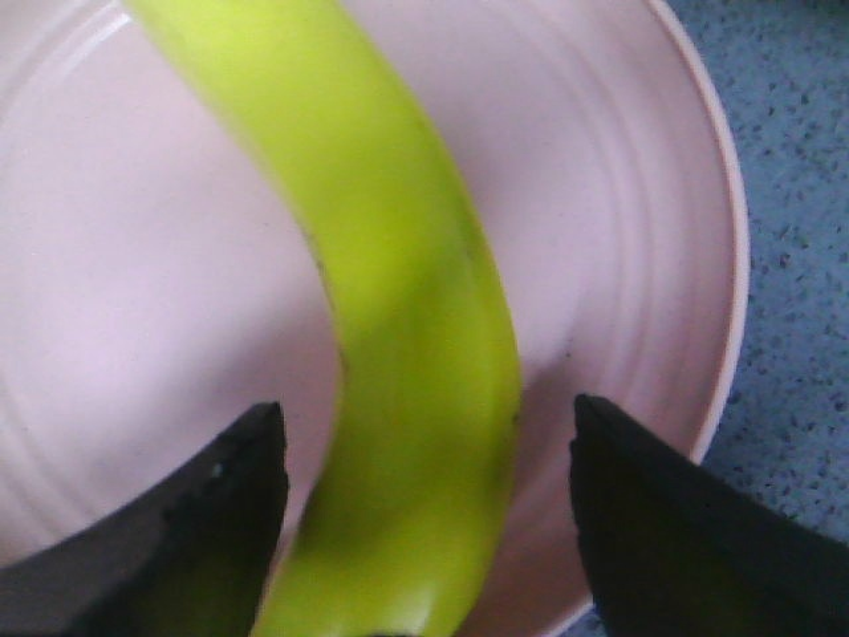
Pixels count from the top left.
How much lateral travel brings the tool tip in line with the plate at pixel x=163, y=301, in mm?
left by 62
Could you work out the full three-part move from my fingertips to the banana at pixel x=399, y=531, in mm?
left by 4 / down by 4 / back by 8
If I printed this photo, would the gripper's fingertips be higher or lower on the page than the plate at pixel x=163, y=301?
lower
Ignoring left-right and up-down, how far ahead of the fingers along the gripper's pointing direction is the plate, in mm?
50
